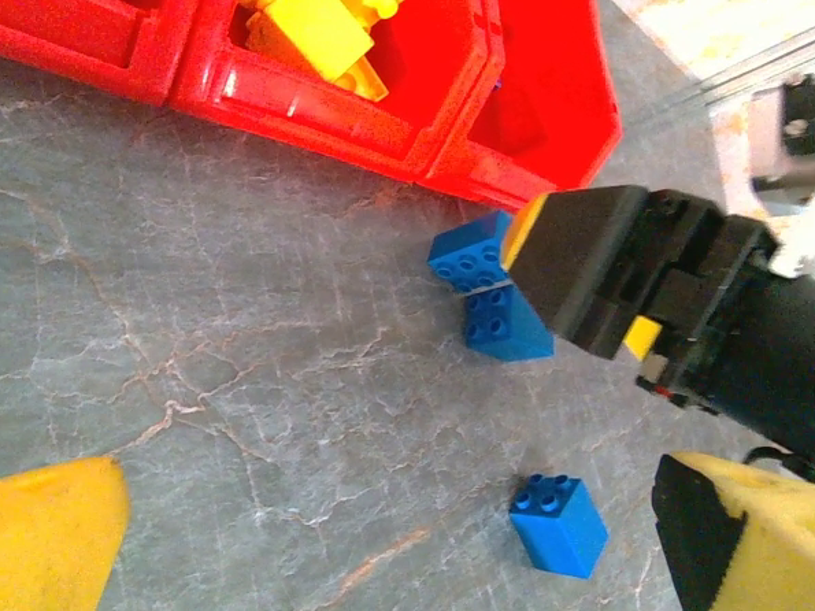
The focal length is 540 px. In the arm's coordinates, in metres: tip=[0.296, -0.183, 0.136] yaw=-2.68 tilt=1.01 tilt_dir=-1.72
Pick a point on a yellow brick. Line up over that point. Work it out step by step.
Yellow brick: pixel (306, 28)
Spot straight below the gripper: (145, 474)
Offset right in the picture ≈ 0.026 m
Offset up in the picture ≈ 0.171 m
Picture right, in the arm's axes = (cos(yaw), sin(yaw)) = (cos(-2.68), sin(-2.68)) = (-0.895, -0.445)
Picture up, in the arm's axes = (-sin(yaw), cos(yaw)) = (0.445, -0.895)
Move = offset right · picture right + offset up · picture up = 0.026 · (-0.895, -0.445) + 0.171 · (0.445, -0.895) = (0.053, -0.165) m
Target = tip + move = (0.296, -0.183) + (0.053, -0.165) = (0.349, -0.348) m
Length of the move = √(0.053² + (-0.165)²) = 0.173 m
Already lined up (within 0.02 m)? 0.173 ≥ 0.02, so no
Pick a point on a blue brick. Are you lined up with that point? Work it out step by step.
Blue brick: pixel (555, 518)
Spot straight below the gripper: (145, 474)
Offset right in the picture ≈ 0.193 m
Offset up in the picture ≈ -0.025 m
Picture right, in the arm's axes = (cos(yaw), sin(yaw)) = (cos(-2.68), sin(-2.68)) = (-0.895, -0.445)
Picture up, in the arm's axes = (-sin(yaw), cos(yaw)) = (0.445, -0.895)
Move = offset right · picture right + offset up · picture up = 0.193 · (-0.895, -0.445) + (-0.025) · (0.445, -0.895) = (-0.184, -0.064) m
Target = tip + move = (0.296, -0.183) + (-0.184, -0.064) = (0.112, -0.247) m
Length of the move = √((-0.184)² + (-0.064)²) = 0.195 m
Lined up (within 0.02 m)? 0.195 ≥ 0.02, so no
